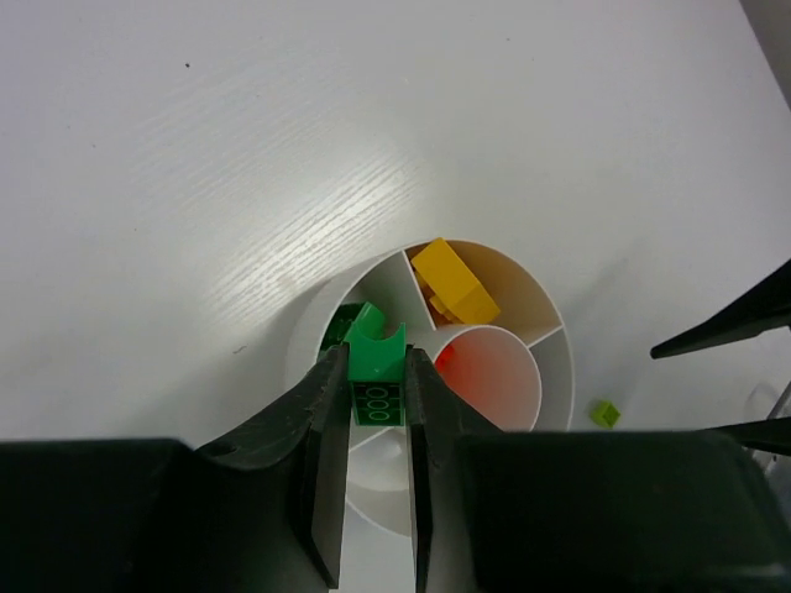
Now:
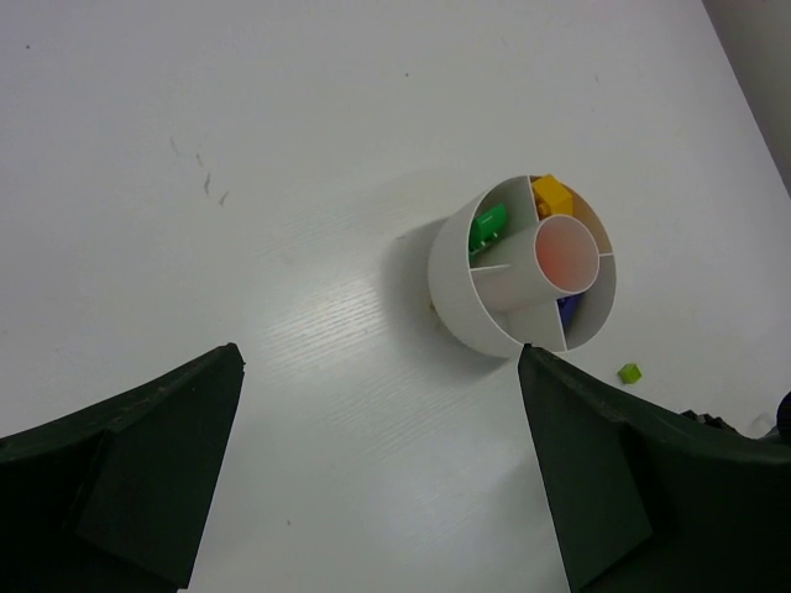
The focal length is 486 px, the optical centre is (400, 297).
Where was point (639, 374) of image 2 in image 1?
[617, 414]
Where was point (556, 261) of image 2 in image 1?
[477, 360]
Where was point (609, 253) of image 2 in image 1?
[558, 328]
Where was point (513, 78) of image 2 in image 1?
[374, 19]
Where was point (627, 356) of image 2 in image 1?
[598, 390]
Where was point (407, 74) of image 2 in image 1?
[187, 65]
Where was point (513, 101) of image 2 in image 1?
[380, 61]
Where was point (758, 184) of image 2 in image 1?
[741, 85]
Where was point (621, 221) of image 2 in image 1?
[568, 203]
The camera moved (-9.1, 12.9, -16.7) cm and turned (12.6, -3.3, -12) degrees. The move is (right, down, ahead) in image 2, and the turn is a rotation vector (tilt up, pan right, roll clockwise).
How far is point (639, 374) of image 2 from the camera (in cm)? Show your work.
In image 1: (617, 414)
Lens distortion: small
Without the rotation = (617, 414) rotated by (-12.6, 3.3, 12) degrees = (629, 593)
Parallax in y = 593 − 374 = 219 px
Pixels from centre = 593 − 297 = 296 px
Depth = (focal length × move down − pixels from centre × move ahead) / parallax = (486 × 12.9 − 296 × (-16.7)) / 219 = (6269.4 − (-4943.2)) / 219 = 11212.6 / 219 = 51.2 cm
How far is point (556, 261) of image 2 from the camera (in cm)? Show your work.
In image 1: (477, 360)
Lens distortion: small
Without the rotation = (477, 360) rotated by (-12.6, 3.3, 12) degrees = (484, 493)
Parallax in y = 493 − 261 = 232 px
Pixels from centre = 493 − 297 = 196 px
Depth = (focal length × move down − pixels from centre × move ahead) / parallax = (486 × 12.9 − 196 × (-16.7)) / 232 = (6269.4 − (-3273.2)) / 232 = 9542.6 / 232 = 41.1 cm
